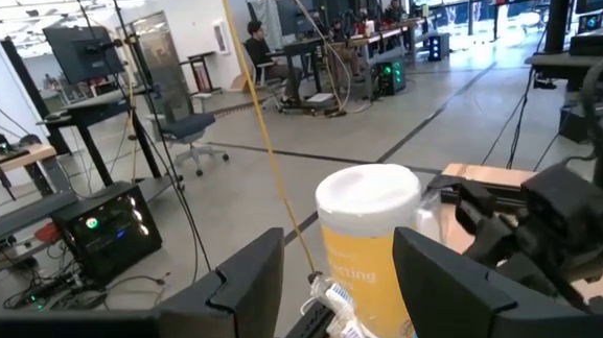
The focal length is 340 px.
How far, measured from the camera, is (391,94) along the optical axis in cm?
470.0

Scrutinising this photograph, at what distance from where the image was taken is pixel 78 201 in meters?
2.092

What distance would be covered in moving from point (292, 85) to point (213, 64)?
2415 mm

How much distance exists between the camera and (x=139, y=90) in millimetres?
2690

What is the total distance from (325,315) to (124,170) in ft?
10.603

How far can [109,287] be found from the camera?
2.018 meters

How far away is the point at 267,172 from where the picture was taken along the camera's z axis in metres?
3.121

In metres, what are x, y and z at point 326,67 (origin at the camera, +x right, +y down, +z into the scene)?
(0.342, -1.378, 4.628)

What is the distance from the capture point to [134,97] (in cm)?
271.2

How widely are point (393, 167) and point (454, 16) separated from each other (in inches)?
237.54

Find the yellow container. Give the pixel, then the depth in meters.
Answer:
(371,248), 0.310 meters

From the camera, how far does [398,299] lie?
331 millimetres

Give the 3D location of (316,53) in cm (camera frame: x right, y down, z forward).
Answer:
(20.1, -156.7, 464.8)

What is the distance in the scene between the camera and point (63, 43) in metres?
2.272

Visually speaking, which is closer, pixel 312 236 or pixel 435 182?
pixel 435 182

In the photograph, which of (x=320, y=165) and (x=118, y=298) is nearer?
(x=118, y=298)

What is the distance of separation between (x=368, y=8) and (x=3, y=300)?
5100 mm

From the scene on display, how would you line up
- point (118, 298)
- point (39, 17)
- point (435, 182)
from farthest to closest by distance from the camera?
point (39, 17) → point (118, 298) → point (435, 182)
